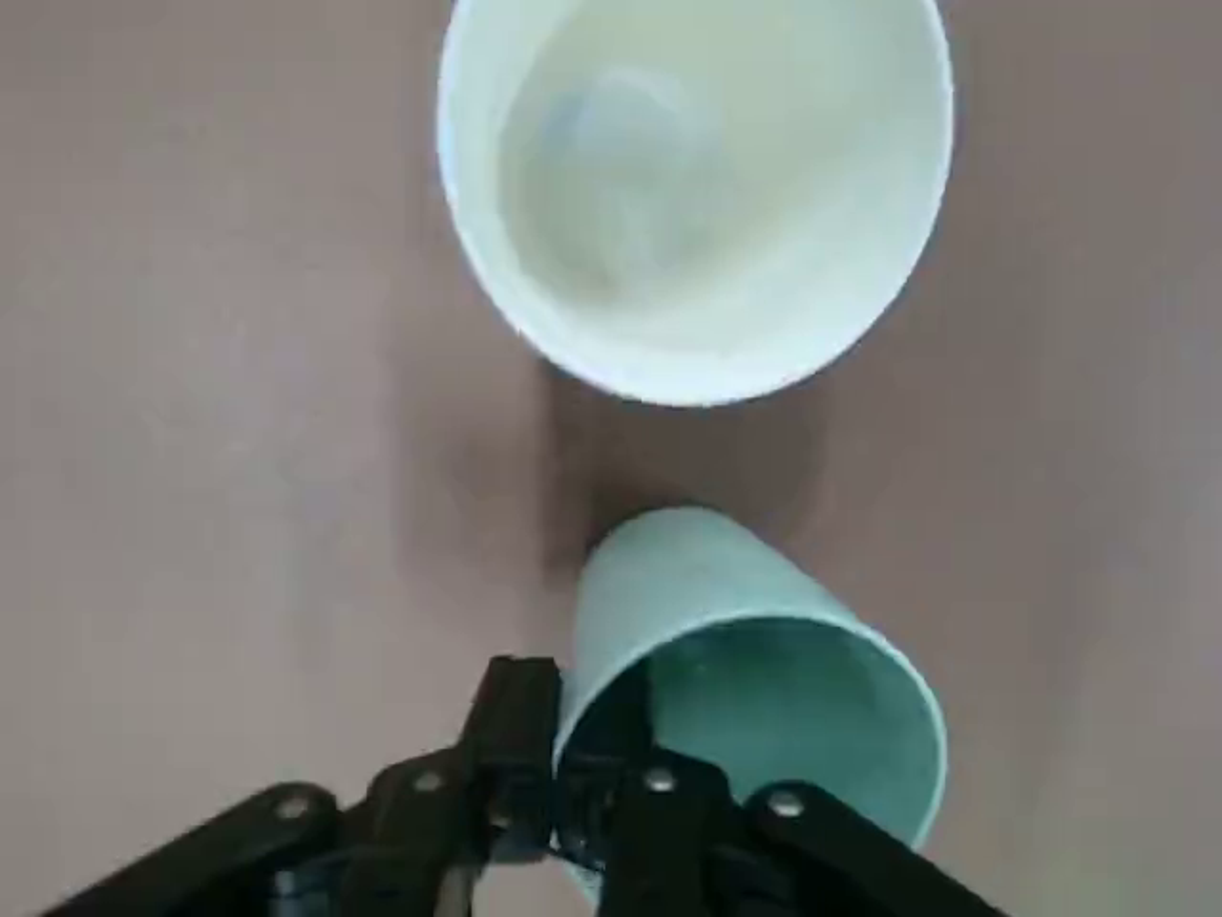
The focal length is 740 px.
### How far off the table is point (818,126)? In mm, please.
52

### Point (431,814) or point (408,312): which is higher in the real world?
point (431,814)

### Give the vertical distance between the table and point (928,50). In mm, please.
86

